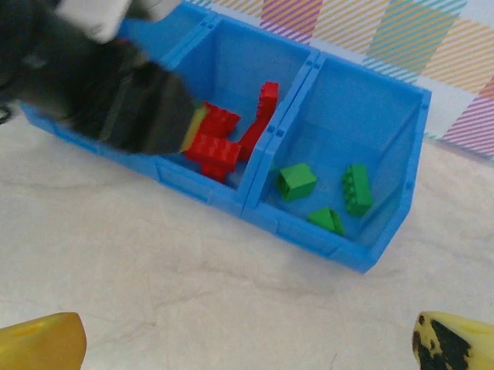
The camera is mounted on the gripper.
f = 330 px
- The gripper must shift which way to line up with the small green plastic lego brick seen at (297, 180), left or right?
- The answer is right.
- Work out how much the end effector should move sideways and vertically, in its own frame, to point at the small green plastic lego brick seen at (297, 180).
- The gripper should go 64 mm right and 85 mm down.
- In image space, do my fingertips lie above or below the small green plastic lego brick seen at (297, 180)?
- In the photo, the fingertips are below the small green plastic lego brick seen at (297, 180).
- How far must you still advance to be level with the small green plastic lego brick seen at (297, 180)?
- Around 323 mm to go.
